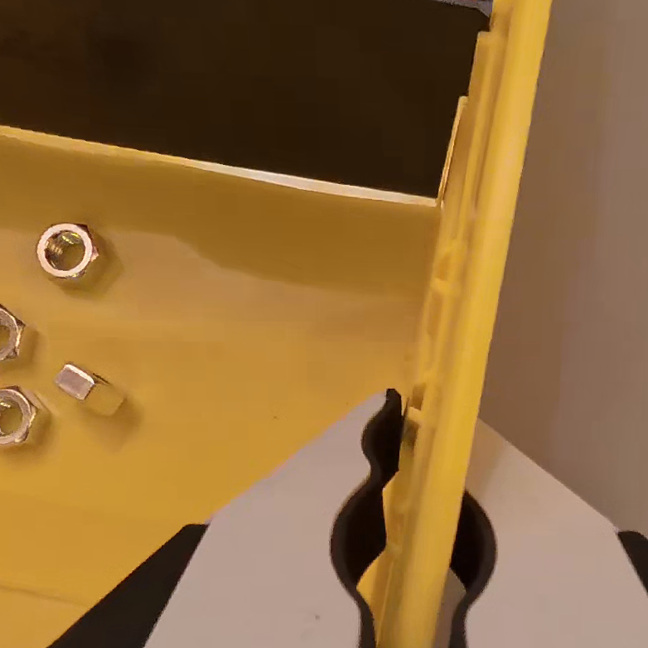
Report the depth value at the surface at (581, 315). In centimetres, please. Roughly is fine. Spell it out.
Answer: Nineteen centimetres.
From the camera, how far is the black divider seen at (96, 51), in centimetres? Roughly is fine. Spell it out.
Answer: Eighteen centimetres.
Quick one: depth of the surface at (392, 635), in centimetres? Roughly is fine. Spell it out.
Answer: Nine centimetres.
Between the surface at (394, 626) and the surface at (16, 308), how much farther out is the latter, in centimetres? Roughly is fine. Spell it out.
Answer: Eleven centimetres.
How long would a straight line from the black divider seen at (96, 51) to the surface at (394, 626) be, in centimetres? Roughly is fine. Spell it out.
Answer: Fifteen centimetres.
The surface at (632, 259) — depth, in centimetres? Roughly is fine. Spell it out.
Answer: Twenty centimetres.
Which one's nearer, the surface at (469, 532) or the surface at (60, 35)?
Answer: The surface at (469, 532).
